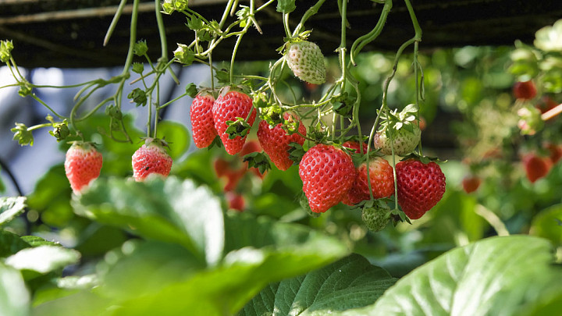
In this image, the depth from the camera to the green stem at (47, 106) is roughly 52.2 cm.
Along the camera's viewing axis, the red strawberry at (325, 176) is 49.5 cm out.
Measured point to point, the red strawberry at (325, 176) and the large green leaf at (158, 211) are 16.4 cm apart.
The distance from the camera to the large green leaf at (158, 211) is 35.2 cm.
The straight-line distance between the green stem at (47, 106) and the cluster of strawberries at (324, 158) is 18.0 cm.
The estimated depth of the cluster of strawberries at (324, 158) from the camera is 49.8 cm.
